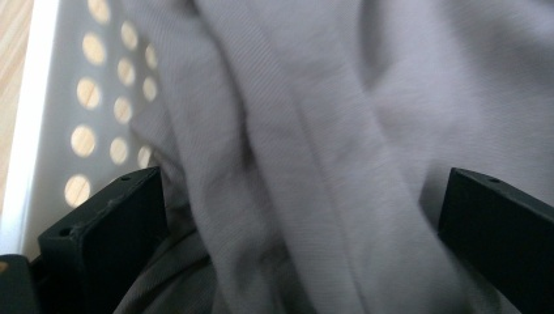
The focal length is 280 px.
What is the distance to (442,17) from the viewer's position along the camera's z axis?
138 mm

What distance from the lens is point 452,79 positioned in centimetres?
13.4

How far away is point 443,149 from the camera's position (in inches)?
5.03

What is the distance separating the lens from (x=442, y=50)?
13.7cm

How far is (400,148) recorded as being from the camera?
0.128 metres

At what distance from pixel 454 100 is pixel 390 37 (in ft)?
0.140

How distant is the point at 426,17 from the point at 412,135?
6.2cm

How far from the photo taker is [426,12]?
14.0 centimetres

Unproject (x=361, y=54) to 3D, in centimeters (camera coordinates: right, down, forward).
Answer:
(4.2, -5.1, 14.0)

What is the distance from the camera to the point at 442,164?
0.126 metres

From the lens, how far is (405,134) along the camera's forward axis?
0.420 ft

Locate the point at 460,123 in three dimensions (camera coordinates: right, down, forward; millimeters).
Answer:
(84, -15, 129)

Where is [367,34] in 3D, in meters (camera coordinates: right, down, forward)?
(0.046, -0.062, 0.142)

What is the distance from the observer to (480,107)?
0.427ft
